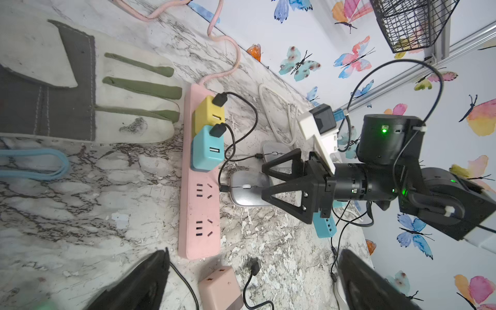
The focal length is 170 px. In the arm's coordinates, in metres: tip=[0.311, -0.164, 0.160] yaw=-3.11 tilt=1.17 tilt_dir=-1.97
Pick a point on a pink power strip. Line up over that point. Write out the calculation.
Pink power strip: at (200, 198)
Spot straight below the gripper: (156, 261)
Gap right in the image ≈ 0.026 m
Gap up in the image ≈ 0.063 m
Image right, in the arm's axes = (cos(yaw), sin(yaw)) = (cos(-3.11), sin(-3.11)) = (-1.000, -0.032)
Image up, in the arm's axes = (-sin(yaw), cos(yaw)) = (0.032, -1.000)
Move = gap right × image right + gap up × image up = 0.026 × (-1.000, -0.032) + 0.063 × (0.032, -1.000) = (-0.024, -0.064) m
Target = tip + move = (0.311, -0.164) + (-0.024, -0.064) = (0.287, -0.228) m
Length of the move = √((-0.024)² + (-0.064)²) = 0.068 m
Already lined up (within 0.02 m)? 0.068 ≥ 0.02, so no
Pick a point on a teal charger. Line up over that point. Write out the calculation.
Teal charger: at (207, 144)
Spot straight below the gripper: (156, 261)
Gap right in the image ≈ 0.002 m
Gap up in the image ≈ 0.104 m
Image right, in the arm's axes = (cos(yaw), sin(yaw)) = (cos(-3.11), sin(-3.11)) = (-1.000, -0.032)
Image up, in the arm's axes = (-sin(yaw), cos(yaw)) = (0.032, -1.000)
Move = gap right × image right + gap up × image up = 0.002 × (-1.000, -0.032) + 0.104 × (0.032, -1.000) = (0.001, -0.104) m
Target = tip + move = (0.311, -0.164) + (0.001, -0.104) = (0.312, -0.268) m
Length of the move = √(0.001² + (-0.104)²) = 0.104 m
Already lined up (within 0.02 m)? 0.104 ≥ 0.02, so no
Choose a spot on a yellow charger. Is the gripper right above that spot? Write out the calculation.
Yellow charger: at (209, 113)
Spot straight below the gripper: (156, 261)
Gap right in the image ≈ -0.001 m
Gap up in the image ≈ 0.143 m
Image right, in the arm's axes = (cos(yaw), sin(yaw)) = (cos(-3.11), sin(-3.11)) = (-1.000, -0.032)
Image up, in the arm's axes = (-sin(yaw), cos(yaw)) = (0.032, -1.000)
Move = gap right × image right + gap up × image up = -0.001 × (-1.000, -0.032) + 0.143 × (0.032, -1.000) = (0.006, -0.143) m
Target = tip + move = (0.311, -0.164) + (0.006, -0.143) = (0.317, -0.307) m
Length of the move = √(0.006² + (-0.143)²) = 0.143 m
Lined up (within 0.02 m)? 0.143 ≥ 0.02, so no
